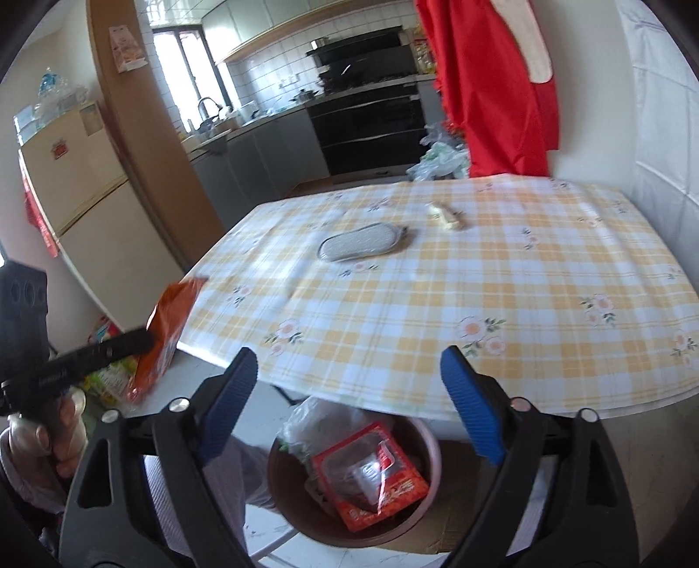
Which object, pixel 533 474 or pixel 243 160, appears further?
pixel 243 160

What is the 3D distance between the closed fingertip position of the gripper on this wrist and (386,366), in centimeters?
19.7

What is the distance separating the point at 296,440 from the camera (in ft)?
1.077

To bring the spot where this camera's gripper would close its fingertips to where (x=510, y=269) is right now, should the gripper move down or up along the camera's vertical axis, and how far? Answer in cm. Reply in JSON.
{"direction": "up", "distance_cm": 5.2}

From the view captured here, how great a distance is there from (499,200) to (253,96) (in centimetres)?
297.0

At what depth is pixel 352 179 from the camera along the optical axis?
219.4cm

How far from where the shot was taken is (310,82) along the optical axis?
6.958 ft

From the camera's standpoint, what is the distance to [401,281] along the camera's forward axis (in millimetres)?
412

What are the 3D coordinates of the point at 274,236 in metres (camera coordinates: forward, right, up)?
(0.672, -0.196, 0.113)

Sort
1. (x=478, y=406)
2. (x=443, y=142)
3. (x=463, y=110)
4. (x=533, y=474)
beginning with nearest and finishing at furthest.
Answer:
(x=533, y=474)
(x=478, y=406)
(x=463, y=110)
(x=443, y=142)

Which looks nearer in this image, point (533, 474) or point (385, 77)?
point (533, 474)

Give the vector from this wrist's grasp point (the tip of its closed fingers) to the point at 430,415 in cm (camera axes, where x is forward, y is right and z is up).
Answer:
(12.0, 8.4, -10.6)

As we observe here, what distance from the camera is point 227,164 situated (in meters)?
1.541

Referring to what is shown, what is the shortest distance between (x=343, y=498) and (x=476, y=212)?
1.875 feet

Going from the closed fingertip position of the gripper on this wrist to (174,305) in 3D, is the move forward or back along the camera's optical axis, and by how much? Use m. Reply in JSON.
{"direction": "forward", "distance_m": 0.045}

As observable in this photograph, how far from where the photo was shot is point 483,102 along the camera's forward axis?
1.524 ft

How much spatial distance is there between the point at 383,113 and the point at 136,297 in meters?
1.993

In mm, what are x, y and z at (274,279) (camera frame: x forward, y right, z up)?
(518, -149, 0)

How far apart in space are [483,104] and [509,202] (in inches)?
9.59

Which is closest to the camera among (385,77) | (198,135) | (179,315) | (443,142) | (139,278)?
(179,315)

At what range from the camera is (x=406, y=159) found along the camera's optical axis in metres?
1.956

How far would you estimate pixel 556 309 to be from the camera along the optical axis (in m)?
0.281

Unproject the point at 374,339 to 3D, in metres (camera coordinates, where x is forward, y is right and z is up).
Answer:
(0.344, 0.032, -0.078)

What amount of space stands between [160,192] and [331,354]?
1261mm

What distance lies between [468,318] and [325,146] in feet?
6.959

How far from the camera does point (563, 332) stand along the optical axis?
0.833 ft

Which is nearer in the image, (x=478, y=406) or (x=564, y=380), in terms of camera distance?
(x=478, y=406)
